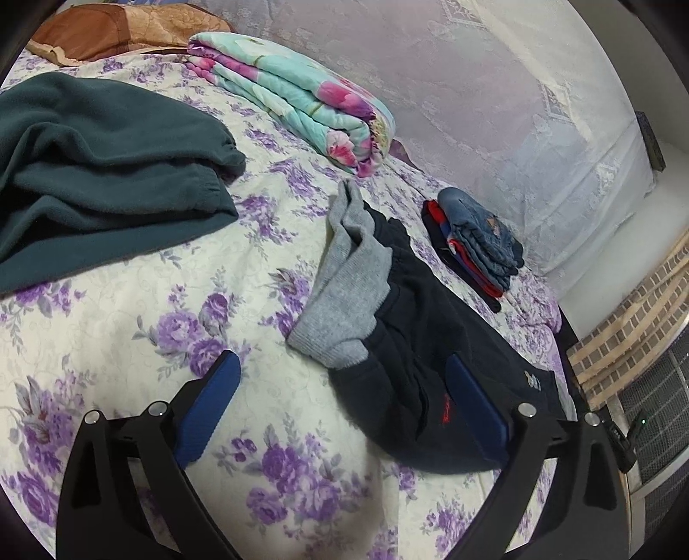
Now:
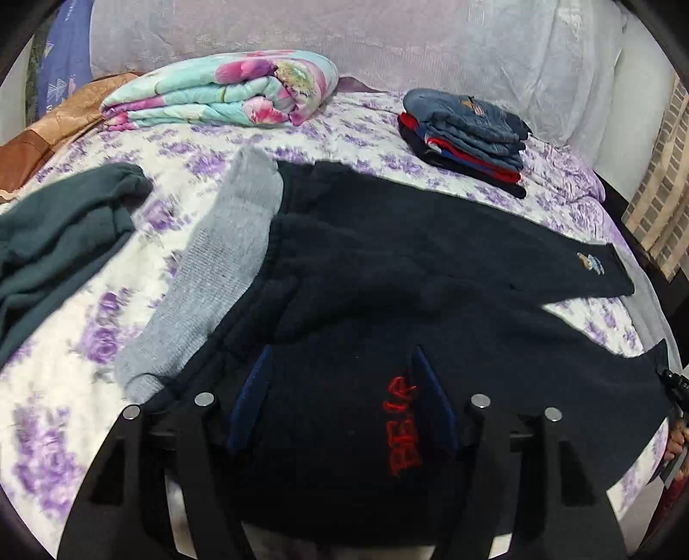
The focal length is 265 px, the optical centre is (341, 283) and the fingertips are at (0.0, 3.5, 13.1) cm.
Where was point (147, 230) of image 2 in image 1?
[255, 229]
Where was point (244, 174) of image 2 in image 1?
[359, 219]
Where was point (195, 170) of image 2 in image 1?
[290, 181]
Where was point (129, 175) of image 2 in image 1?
[232, 145]
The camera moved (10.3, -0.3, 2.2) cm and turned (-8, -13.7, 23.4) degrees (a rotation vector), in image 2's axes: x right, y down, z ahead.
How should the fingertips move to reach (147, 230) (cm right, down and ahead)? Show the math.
In image 1: (255, 229)
Lens distortion: too large to triangulate
Depth by eye ≈ 14.6 cm
Right of the camera ≈ -13.6 cm
Down from the camera ≈ -3.7 cm
From the fingertips = (right, down, depth) - fingertips = (-13.6, -3.7, 14.6) - (0.0, 3.5, 13.1) = (-13.6, -7.2, 1.5) cm
Between the fingers? no
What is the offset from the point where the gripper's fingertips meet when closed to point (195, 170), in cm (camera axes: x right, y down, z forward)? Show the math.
In image 1: (290, 181)
Lens distortion: too large to triangulate
Depth by eye ≈ 21.0 cm
Right of the camera ≈ -14.0 cm
Down from the camera ≈ -10.8 cm
From the fingertips = (right, down, depth) - fingertips = (-14.0, -10.8, 21.0) - (0.0, 3.5, 13.1) = (-14.0, -14.3, 7.9) cm
Between the fingers? no
